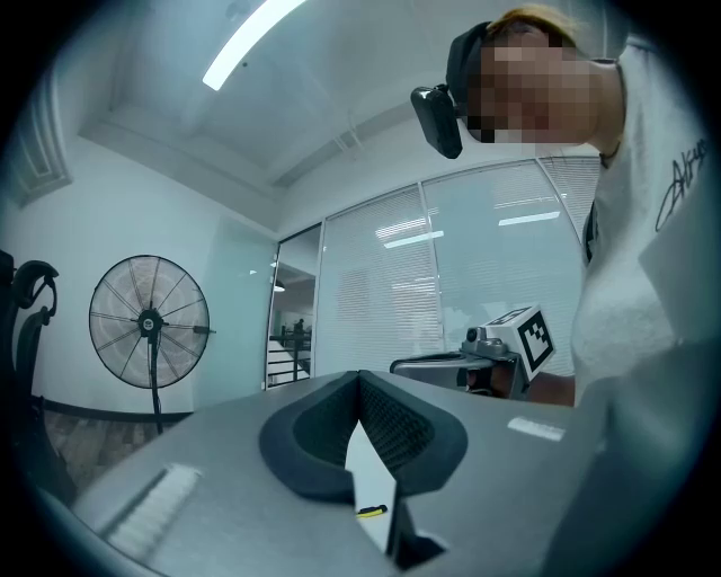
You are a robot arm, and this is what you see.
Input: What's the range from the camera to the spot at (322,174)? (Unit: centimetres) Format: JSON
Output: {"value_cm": 219.7}
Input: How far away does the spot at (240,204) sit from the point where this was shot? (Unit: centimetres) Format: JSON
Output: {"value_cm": 189.1}
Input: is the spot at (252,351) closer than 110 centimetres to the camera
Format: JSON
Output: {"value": false}
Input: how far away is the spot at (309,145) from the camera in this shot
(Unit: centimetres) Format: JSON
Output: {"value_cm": 182.5}
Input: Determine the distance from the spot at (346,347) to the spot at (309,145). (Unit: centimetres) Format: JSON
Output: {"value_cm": 250.6}
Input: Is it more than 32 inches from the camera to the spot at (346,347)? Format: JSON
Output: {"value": true}
